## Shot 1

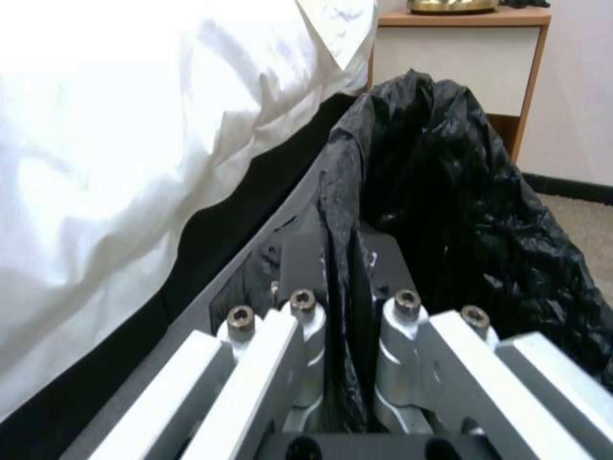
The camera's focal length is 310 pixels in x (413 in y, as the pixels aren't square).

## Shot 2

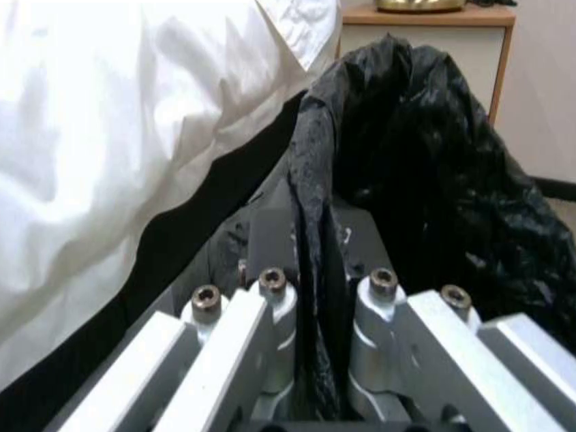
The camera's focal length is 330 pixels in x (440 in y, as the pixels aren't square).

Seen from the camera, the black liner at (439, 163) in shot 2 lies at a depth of 0.233 m.
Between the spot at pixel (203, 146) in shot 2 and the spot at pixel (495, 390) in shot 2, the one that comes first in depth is the spot at pixel (495, 390) in shot 2.
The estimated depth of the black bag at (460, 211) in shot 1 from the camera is 0.235 m.
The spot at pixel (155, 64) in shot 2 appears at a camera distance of 0.357 m.
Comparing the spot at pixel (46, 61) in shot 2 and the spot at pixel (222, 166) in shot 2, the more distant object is the spot at pixel (222, 166) in shot 2.
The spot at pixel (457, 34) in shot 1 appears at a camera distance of 0.736 m.
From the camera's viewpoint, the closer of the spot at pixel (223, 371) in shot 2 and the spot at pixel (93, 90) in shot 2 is the spot at pixel (223, 371) in shot 2.
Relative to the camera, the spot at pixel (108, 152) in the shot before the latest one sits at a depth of 0.249 m.
